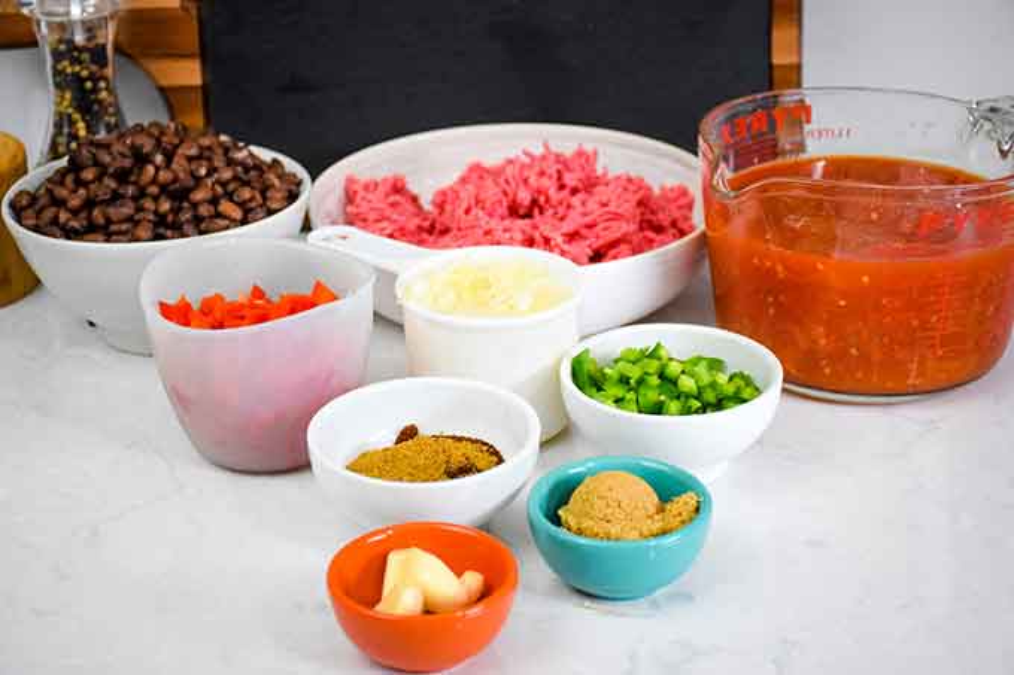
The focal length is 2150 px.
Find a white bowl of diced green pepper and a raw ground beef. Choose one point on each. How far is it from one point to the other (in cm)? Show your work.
White bowl of diced green pepper: pixel (673, 392), depth ≈ 87.4 cm
Raw ground beef: pixel (527, 209), depth ≈ 103.1 cm
Offset across the image ≈ 10.2 cm
Depth offset = 103.1 - 87.4 = 15.7 cm
Straight-line distance = √(offset across the image² + depth offset²) = √(10.2² + 15.7²) = 18.7 cm
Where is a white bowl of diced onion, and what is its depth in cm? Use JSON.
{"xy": [495, 337], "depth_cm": 88.9}
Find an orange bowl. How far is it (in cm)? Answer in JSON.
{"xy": [427, 628], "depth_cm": 75.3}
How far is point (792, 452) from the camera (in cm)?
91.3
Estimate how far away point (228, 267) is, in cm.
94.7
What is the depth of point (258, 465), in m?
0.900
